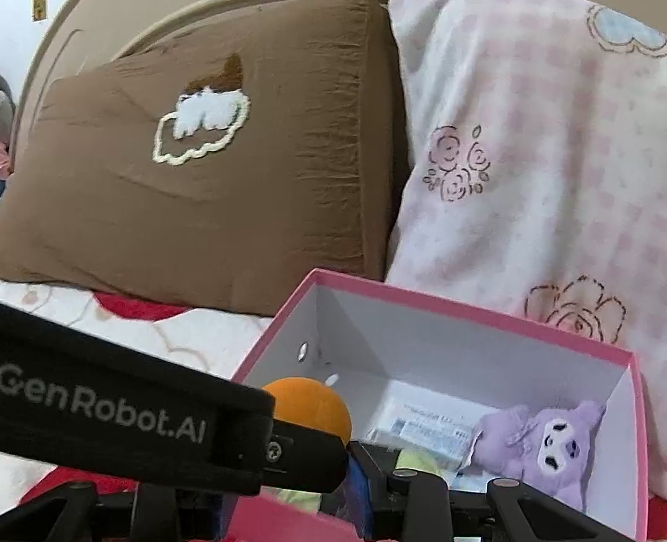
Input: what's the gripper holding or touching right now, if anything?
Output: it's hard to tell if it's holding anything, since the gripper itself blocks the view of what's by its jaws.
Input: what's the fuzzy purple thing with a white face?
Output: a stuffed animal
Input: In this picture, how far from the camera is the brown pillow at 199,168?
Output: 48.2 centimetres
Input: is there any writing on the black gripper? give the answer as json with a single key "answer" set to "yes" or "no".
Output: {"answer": "yes"}
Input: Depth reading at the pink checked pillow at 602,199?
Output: 33.1 centimetres
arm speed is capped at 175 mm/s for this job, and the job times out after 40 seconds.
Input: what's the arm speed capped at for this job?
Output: the arm speed is capped at 175 mm/s.
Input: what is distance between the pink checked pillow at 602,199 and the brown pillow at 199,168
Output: 39.6 centimetres
